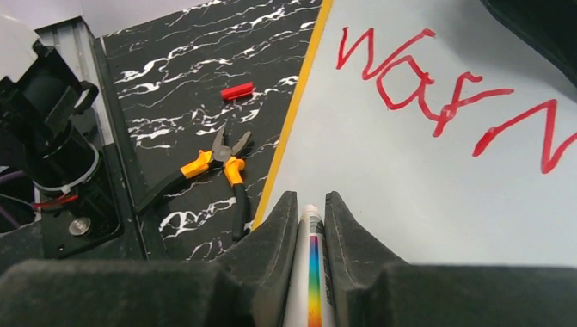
Of the surface at 280,169 and the surface at 257,194, the camera is farther from the surface at 257,194.
The camera sees the surface at 469,18 at a depth of 17.3 cm.
Weighing the surface at 111,65 against the surface at 377,65 for camera distance, the nearer is the surface at 377,65.
